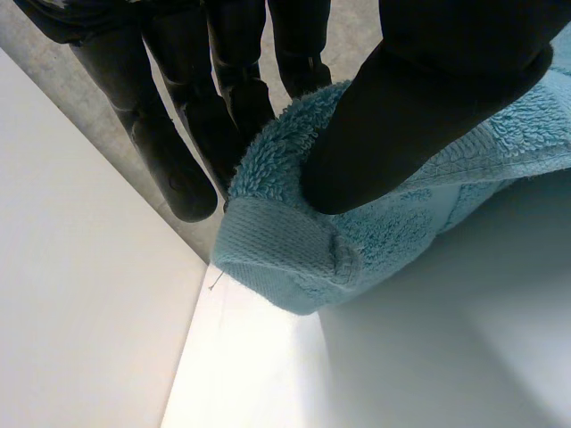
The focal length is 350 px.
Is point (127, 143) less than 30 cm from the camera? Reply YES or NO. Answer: NO
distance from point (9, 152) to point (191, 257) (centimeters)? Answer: 31.4 cm
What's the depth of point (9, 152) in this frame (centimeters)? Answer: 40.3 cm
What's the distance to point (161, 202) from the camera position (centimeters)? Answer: 64.7 cm
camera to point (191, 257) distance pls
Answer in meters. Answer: 0.636 m
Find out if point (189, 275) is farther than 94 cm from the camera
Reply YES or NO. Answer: NO
